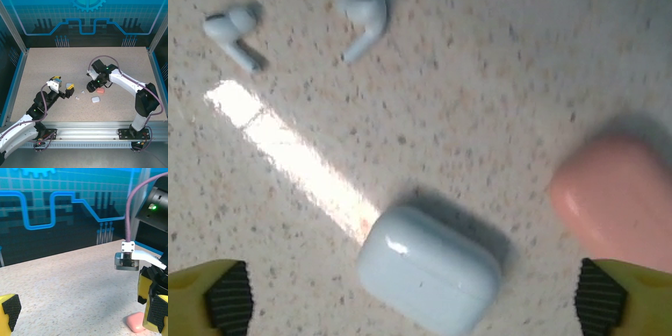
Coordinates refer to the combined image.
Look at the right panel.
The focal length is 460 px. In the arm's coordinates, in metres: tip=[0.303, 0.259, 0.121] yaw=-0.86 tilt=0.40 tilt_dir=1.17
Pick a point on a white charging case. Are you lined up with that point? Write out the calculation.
White charging case: pixel (427, 268)
Spot straight below the gripper: (459, 166)
Error right in the picture ≈ -0.011 m
Error up in the picture ≈ -0.039 m
Picture right, in the arm's axes = (cos(yaw), sin(yaw)) = (cos(-0.86), sin(-0.86)) = (0.652, -0.758)
Picture up, in the arm's axes = (-sin(yaw), cos(yaw)) = (0.758, 0.652)
Move = error right × picture right + error up × picture up = -0.011 × (0.652, -0.758) + (-0.039) × (0.758, 0.652) = (-0.037, -0.017) m
New position = tip + move = (0.303, 0.259) + (-0.037, -0.017) = (0.266, 0.242) m
Length of the move = √((-0.037)² + (-0.017)²) = 0.041 m
Lined up (within 0.02 m)? 0.041 ≥ 0.02, so no
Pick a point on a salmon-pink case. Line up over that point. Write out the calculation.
Salmon-pink case: pixel (632, 203)
Spot straight below the gripper: (459, 166)
Error right in the picture ≈ 0.066 m
Error up in the picture ≈ -0.007 m
Picture right, in the arm's axes = (cos(yaw), sin(yaw)) = (cos(-0.86), sin(-0.86)) = (0.652, -0.758)
Picture up, in the arm's axes = (-sin(yaw), cos(yaw)) = (0.758, 0.652)
Move = error right × picture right + error up × picture up = 0.066 × (0.652, -0.758) + (-0.007) × (0.758, 0.652) = (0.038, -0.055) m
New position = tip + move = (0.303, 0.259) + (0.038, -0.055) = (0.341, 0.204) m
Length of the move = √(0.038² + (-0.055)²) = 0.067 m
Already lined up (within 0.02 m)? 0.067 ≥ 0.02, so no
